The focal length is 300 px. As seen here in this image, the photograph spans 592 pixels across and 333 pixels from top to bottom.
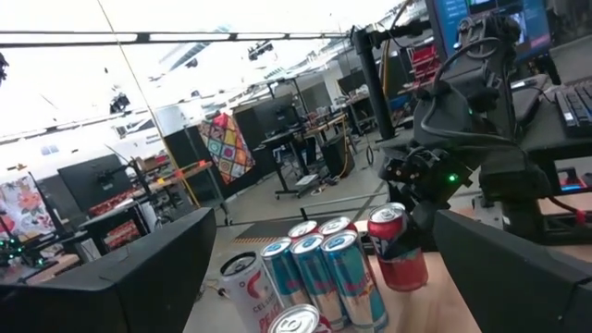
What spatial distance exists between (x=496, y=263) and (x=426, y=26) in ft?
3.649

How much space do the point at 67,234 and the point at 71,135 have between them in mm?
2571

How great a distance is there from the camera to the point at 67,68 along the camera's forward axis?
14.646 feet

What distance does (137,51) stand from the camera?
483.5cm

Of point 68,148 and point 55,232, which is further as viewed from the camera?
point 68,148

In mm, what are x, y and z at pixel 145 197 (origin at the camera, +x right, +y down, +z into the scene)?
(-1592, 294, 3101)

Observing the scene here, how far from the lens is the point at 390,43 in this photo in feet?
3.409

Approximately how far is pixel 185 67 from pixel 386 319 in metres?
5.632

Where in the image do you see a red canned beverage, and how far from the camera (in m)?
(398, 250), 0.405 m

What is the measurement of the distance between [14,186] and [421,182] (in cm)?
367.3

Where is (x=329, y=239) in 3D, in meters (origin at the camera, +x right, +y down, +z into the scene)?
(0.044, 0.098, 0.421)

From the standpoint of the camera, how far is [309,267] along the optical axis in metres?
0.415

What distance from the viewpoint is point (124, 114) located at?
4915 millimetres

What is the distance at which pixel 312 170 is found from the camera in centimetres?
496.4

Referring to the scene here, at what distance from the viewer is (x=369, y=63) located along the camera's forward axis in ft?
3.396

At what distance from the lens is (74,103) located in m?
4.555

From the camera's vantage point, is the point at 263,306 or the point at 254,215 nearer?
the point at 263,306

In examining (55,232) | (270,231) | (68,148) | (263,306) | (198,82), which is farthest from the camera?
(198,82)
